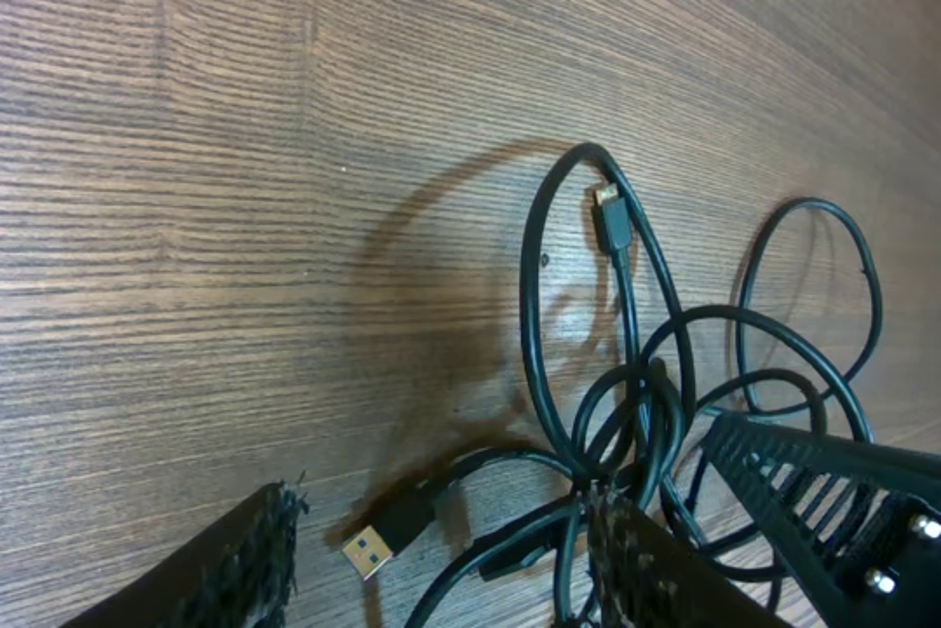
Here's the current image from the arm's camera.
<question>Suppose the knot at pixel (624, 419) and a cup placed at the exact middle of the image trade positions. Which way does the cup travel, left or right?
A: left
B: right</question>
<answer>B</answer>
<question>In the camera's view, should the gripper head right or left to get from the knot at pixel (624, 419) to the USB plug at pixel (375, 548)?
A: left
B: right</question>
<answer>A</answer>
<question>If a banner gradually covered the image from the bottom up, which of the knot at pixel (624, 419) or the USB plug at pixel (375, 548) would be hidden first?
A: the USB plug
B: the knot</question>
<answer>A</answer>
